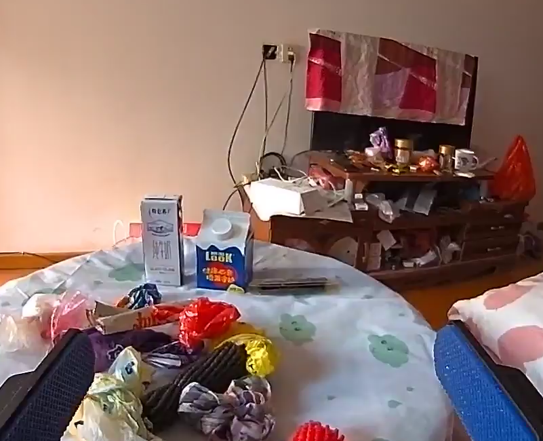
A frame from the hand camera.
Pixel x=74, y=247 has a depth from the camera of 194 centimetres.
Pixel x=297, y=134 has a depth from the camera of 205 centimetres.
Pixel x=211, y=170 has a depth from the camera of 200 centimetres.
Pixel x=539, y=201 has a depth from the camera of 268 centimetres.
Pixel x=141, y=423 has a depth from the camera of 31 centimetres.
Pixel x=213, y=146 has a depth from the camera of 197 centimetres.
